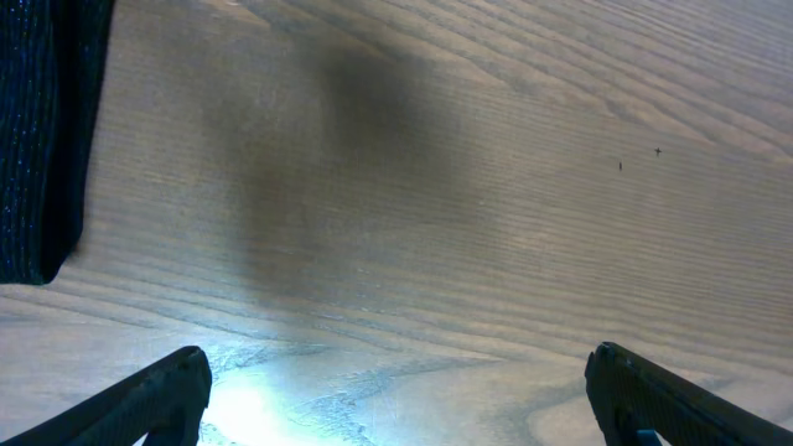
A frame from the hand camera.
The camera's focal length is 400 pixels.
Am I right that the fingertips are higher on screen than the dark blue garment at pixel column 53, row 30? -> no
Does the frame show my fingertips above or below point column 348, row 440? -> above
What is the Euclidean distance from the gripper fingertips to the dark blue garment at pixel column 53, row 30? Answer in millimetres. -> 226 millimetres
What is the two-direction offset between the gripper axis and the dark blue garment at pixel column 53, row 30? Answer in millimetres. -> left by 164 millimetres, then up by 71 millimetres
